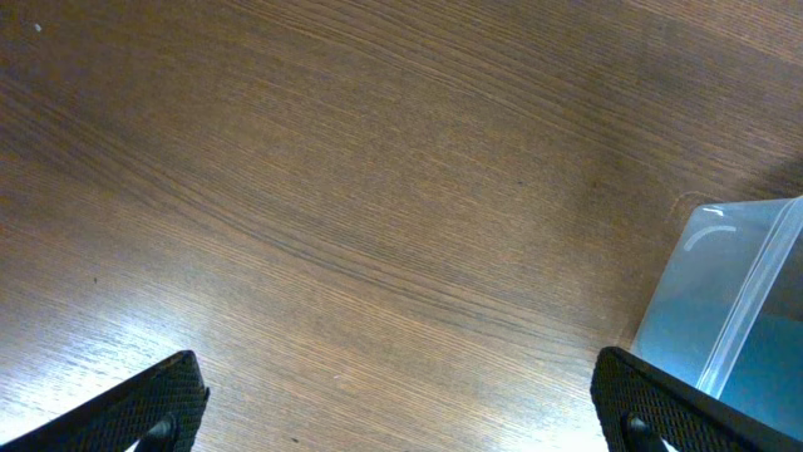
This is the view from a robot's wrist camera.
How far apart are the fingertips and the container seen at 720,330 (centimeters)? approximately 20.2 centimeters
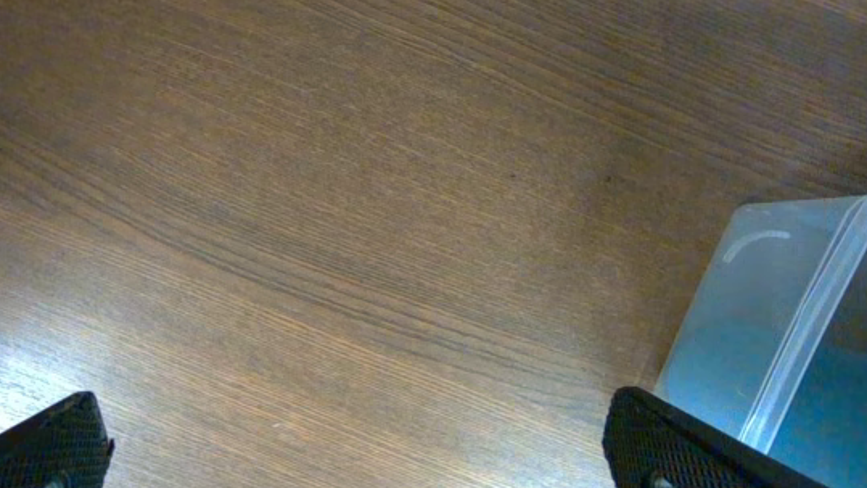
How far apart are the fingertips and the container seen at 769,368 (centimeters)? approximately 20.1 centimeters
